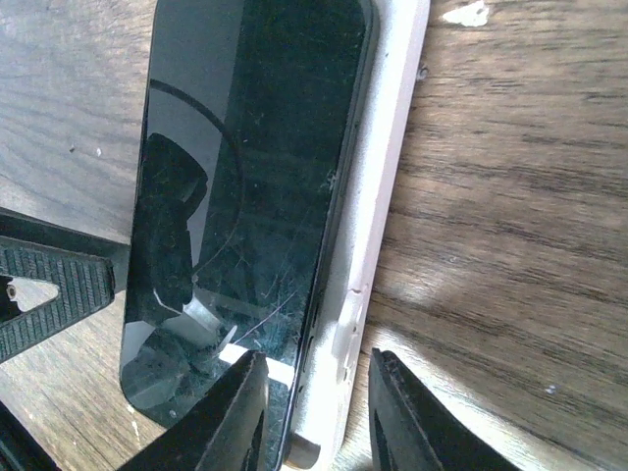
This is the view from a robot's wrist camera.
For pixel (53, 299) versus pixel (610, 273), closer to the camera is pixel (610, 273).
For pixel (219, 236) versus pixel (617, 331), closer to the camera is pixel (617, 331).
For pixel (480, 451) versus pixel (181, 380), closer to the camera is pixel (480, 451).
The distance between the lens and pixel (593, 116) is 7.7 cm.
Pixel (181, 380) and pixel (480, 451) sit about 10.1 cm from each other.
The vector from pixel (53, 299) to pixel (610, 273) has a length of 15.1 cm.
